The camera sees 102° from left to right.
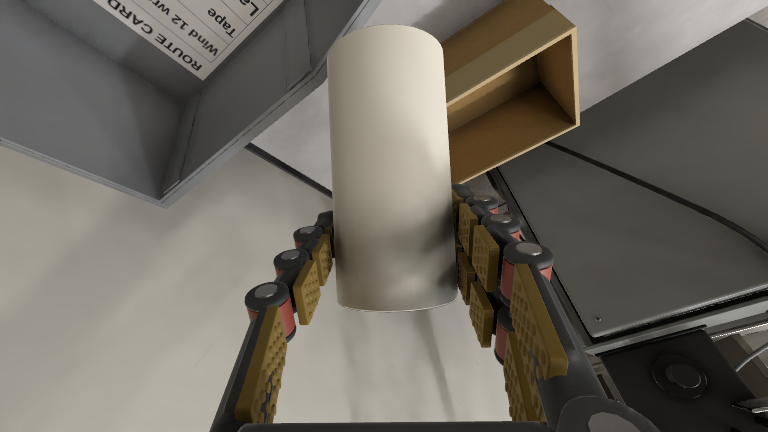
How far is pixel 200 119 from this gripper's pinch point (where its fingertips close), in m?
0.256

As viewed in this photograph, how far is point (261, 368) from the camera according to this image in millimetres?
80

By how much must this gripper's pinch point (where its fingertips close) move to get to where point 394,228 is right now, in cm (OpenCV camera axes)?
(-0.1, -0.6, -3.1)

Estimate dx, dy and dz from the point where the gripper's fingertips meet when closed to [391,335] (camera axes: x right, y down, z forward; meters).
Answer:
(0.018, 0.369, 0.822)

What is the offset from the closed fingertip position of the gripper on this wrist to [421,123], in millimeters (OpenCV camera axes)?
(12, -54, -25)

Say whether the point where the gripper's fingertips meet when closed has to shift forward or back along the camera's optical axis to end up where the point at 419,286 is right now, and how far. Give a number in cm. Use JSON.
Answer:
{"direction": "back", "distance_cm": 3.1}

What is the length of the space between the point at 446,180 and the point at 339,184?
52 mm

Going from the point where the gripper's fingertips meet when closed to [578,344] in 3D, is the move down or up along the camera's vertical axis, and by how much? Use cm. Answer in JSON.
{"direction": "down", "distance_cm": 1.7}

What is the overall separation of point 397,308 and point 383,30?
125 millimetres

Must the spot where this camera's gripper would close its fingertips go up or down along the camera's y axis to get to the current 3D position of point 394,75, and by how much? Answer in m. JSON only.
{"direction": "up", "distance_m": 0.075}

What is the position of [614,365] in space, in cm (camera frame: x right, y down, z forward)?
(38.1, 24.7, 51.5)

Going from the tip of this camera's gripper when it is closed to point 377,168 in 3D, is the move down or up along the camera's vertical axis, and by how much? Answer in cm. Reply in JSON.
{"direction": "up", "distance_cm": 3.2}

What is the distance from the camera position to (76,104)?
259 millimetres

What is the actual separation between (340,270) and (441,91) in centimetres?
10.2

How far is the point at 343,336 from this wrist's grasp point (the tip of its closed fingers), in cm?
72.1

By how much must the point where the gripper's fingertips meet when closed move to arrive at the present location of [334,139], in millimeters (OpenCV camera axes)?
(-30, -49, -13)

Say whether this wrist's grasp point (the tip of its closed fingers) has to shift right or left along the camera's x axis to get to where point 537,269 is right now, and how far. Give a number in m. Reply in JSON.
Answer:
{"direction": "right", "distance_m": 0.039}

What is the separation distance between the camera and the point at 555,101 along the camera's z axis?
40.3 centimetres

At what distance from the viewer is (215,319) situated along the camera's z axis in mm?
567

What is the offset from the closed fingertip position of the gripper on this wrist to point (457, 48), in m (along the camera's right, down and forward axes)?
(0.075, -0.195, 0.173)
